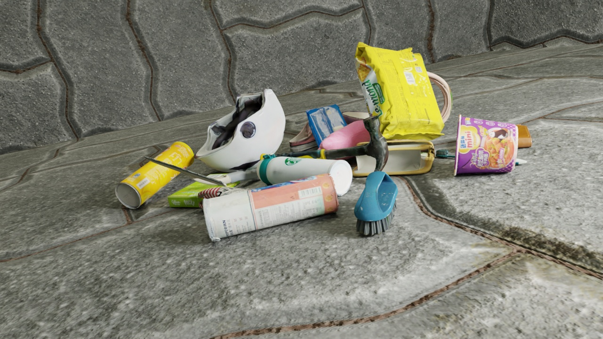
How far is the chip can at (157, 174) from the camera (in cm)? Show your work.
Opposite edges: (119, 202), (189, 146)
Real size parallel to the image plane ≈ 21.5 cm
Apparent size = √((189 - 119)² + (202 - 146)²) = 90 px
Focal length ≈ 430 px
Distance = focal length × real size / apparent size = 430 × 21.5 / 90 = 102.7 cm
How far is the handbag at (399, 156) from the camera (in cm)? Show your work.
Opposite edges: (355, 159), (435, 156)
Real size parallel to the image plane ≈ 17.1 cm
Apparent size = √((435 - 355)² + (159 - 156)²) = 80 px
Distance = focal length × real size / apparent size = 430 × 17.1 / 80 = 91.9 cm
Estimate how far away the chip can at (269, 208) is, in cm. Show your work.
Opposite edges: (205, 220), (336, 193)
Real size parallel to the image plane ≈ 22.2 cm
Apparent size = √((336 - 205)² + (220 - 193)²) = 134 px
Distance = focal length × real size / apparent size = 430 × 22.2 / 134 = 71.2 cm
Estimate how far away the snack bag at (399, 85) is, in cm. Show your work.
Opposite edges: (358, 42), (442, 134)
Real size parallel to the image plane ≈ 27.2 cm
Apparent size = √((442 - 358)² + (134 - 42)²) = 125 px
Distance = focal length × real size / apparent size = 430 × 27.2 / 125 = 93.6 cm
